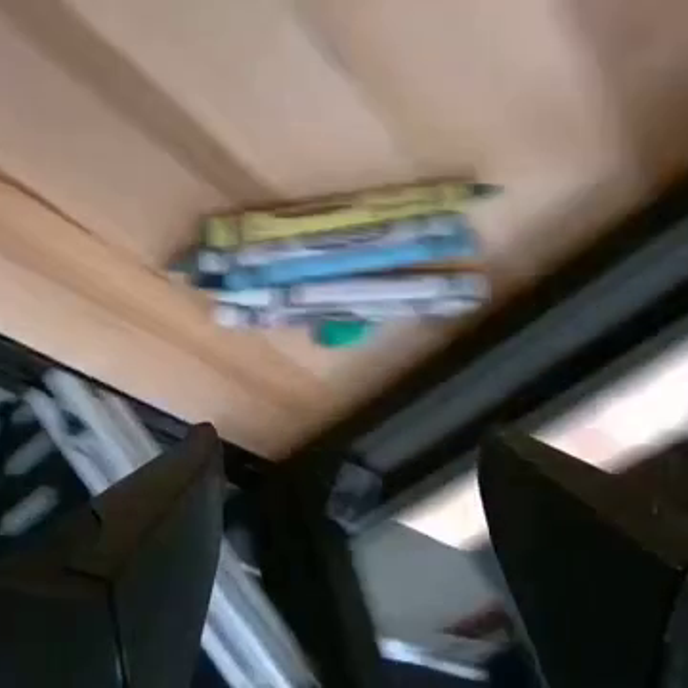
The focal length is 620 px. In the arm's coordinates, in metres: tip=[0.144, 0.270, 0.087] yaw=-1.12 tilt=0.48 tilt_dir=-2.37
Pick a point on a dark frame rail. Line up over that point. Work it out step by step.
Dark frame rail: at (559, 344)
Spot straight below the gripper: (281, 152)
Gap right in the image ≈ 0.106 m
Gap up in the image ≈ -0.085 m
Image right, in the arm's axes = (cos(yaw), sin(yaw)) = (cos(-1.12), sin(-1.12)) = (0.436, -0.900)
Image up, in the arm's axes = (-sin(yaw), cos(yaw)) = (0.900, 0.436)
Move = gap right × image right + gap up × image up = 0.106 × (0.436, -0.900) + (-0.085) × (0.900, 0.436) = (-0.030, -0.132) m
Goal = tip + move = (0.144, 0.270) + (-0.030, -0.132) = (0.114, 0.138) m
Distance to move = √((-0.030)² + (-0.132)²) = 0.135 m
Lined up before the move (within 0.02 m)? 0.135 ≥ 0.02, so no
